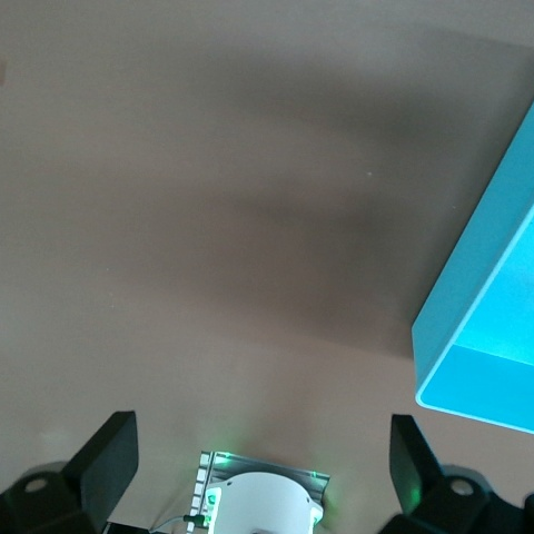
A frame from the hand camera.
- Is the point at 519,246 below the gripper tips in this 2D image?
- No.
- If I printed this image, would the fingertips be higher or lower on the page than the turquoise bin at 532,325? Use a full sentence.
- In the image, the fingertips appear lower than the turquoise bin at 532,325.
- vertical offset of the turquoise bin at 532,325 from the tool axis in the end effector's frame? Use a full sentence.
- The up/down offset of the turquoise bin at 532,325 from the tool axis, in the gripper's frame, is 3.9 centimeters down.
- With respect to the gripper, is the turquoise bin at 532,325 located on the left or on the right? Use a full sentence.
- The lateral correction needed for the turquoise bin at 532,325 is to the right.
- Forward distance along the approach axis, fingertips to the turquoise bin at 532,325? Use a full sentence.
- The approach-axis offset between the TCP and the turquoise bin at 532,325 is 30.5 centimeters.
